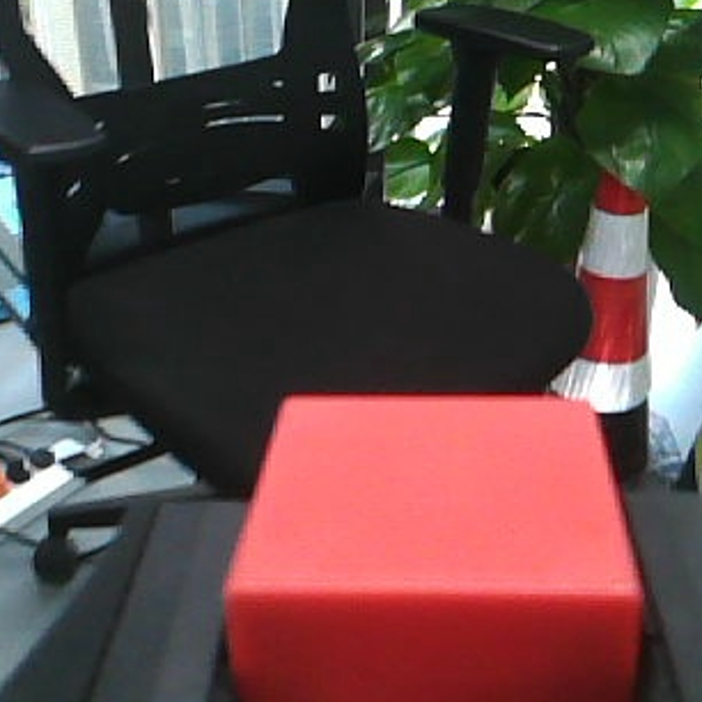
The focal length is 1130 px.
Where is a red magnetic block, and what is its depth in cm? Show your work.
Location: (434, 593)
Opposite edges: (228, 624), (641, 624)
Size in the image = 641 - 228 = 413 px
True size ≈ 3.0 cm
Depth = focal length * true size / size in the image = 1130 * 3.0 / 413 = 8.2 cm
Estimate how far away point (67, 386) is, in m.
1.131
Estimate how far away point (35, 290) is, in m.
1.085
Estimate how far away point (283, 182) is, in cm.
143.6
